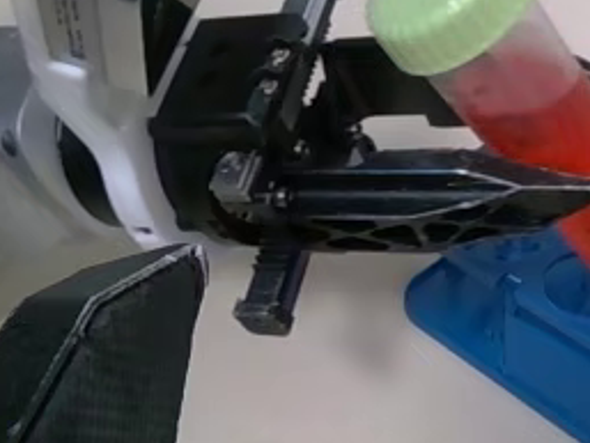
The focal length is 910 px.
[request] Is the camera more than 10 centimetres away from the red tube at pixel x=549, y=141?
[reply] Yes
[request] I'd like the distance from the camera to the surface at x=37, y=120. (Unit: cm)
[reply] About 24.9 centimetres
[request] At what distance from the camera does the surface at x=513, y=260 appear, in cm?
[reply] About 26.8 centimetres
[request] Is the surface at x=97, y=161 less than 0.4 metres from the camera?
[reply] Yes
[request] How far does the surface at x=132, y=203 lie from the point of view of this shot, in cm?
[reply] About 23.1 centimetres
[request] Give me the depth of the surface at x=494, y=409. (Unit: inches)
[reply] About 10.8 inches
